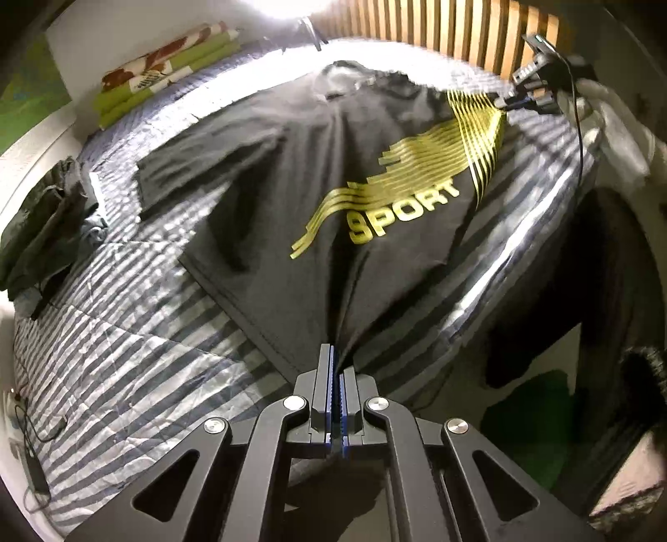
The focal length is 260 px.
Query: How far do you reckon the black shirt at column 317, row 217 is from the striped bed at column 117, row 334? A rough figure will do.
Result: 0.23 m.
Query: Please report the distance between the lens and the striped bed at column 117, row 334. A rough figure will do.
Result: 0.19 m.
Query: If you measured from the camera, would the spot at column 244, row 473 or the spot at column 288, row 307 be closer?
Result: The spot at column 244, row 473.
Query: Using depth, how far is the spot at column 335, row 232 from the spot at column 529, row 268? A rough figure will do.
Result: 0.16 m.
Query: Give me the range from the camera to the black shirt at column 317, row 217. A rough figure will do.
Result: 0.19 m.
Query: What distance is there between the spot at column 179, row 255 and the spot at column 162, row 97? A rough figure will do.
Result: 1.03 m.
